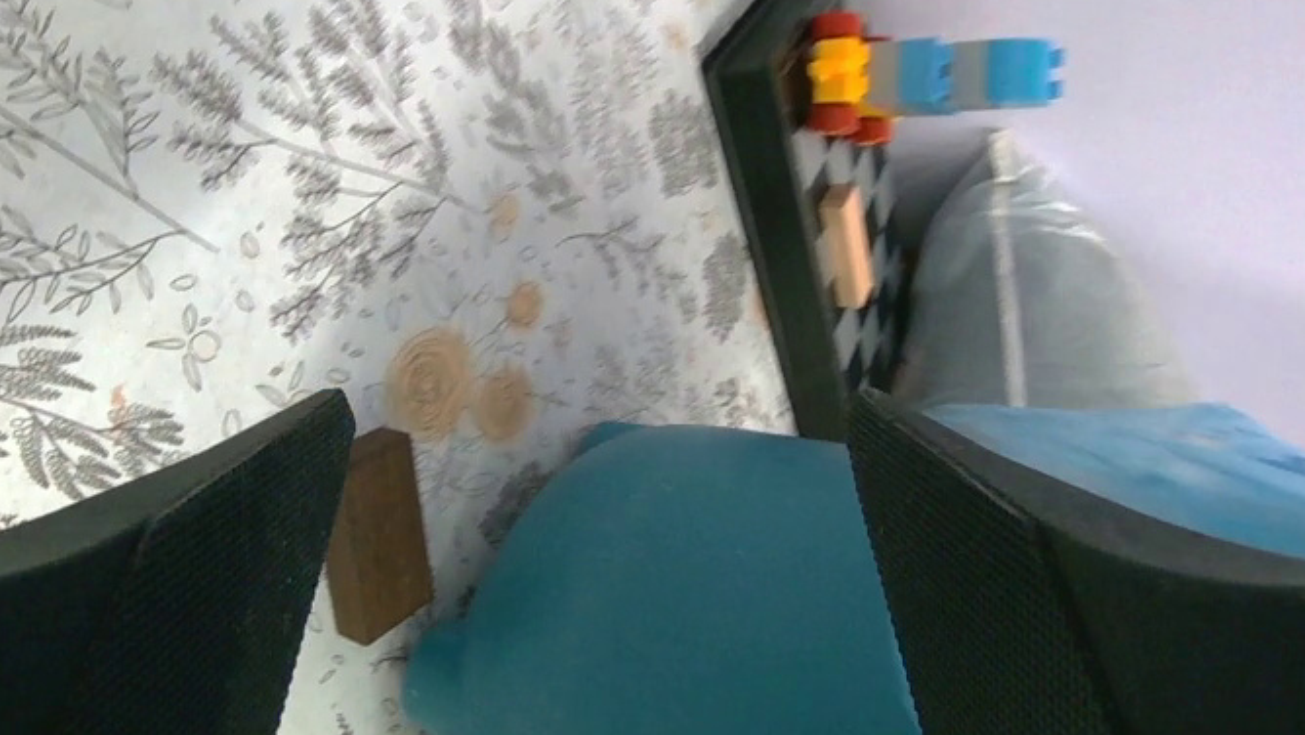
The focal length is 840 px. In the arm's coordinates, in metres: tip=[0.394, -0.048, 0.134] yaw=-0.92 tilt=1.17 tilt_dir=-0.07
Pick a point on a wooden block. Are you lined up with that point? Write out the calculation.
Wooden block: at (376, 548)
Where the gripper would land if lowered vertically: (197, 334)
Error right in the picture ≈ 0.045 m
Error up in the picture ≈ -0.071 m
Picture right, in the arm's axes = (cos(yaw), sin(yaw)) = (cos(-0.92), sin(-0.92)) = (0.606, -0.796)
Picture up, in the arm's axes = (-sin(yaw), cos(yaw)) = (0.796, 0.606)
Move = error right × picture right + error up × picture up = 0.045 × (0.606, -0.796) + (-0.071) × (0.796, 0.606) = (-0.029, -0.079) m
Target = tip + move = (0.394, -0.048) + (-0.029, -0.079) = (0.365, -0.127) m
Distance to move = √((-0.029)² + (-0.079)²) = 0.084 m
Lined up (within 0.02 m)? 0.084 ≥ 0.02, so no
